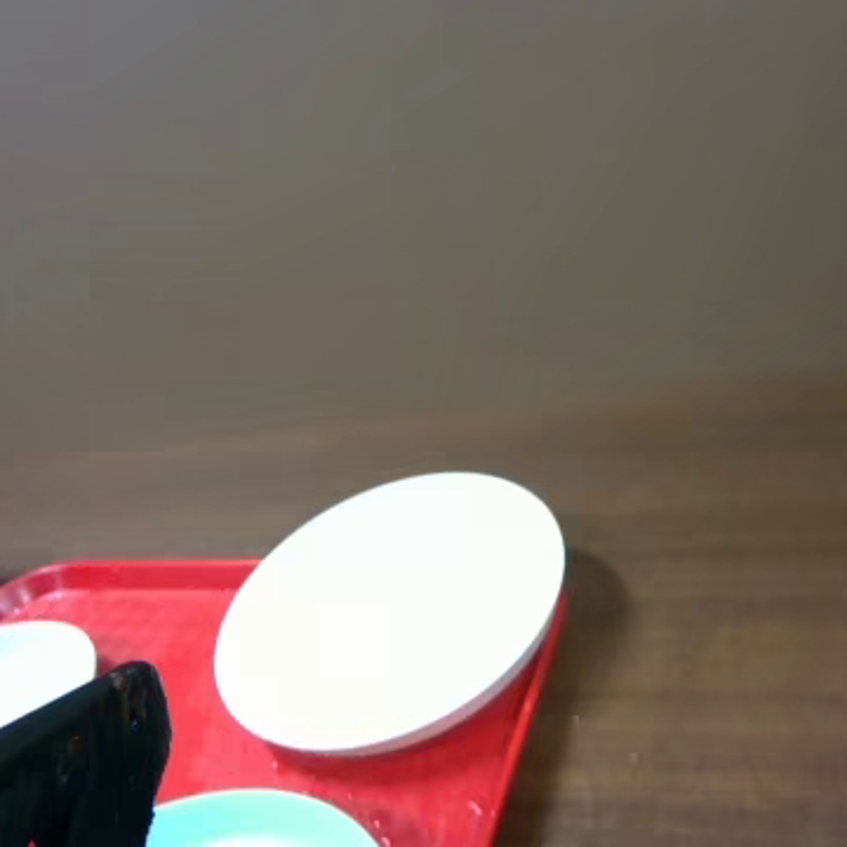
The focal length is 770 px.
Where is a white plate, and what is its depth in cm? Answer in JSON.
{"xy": [387, 619], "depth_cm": 41.1}
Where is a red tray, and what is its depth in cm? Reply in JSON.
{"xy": [424, 791], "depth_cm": 30.9}
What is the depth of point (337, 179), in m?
0.59
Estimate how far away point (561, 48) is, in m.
0.52
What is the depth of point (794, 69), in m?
0.50
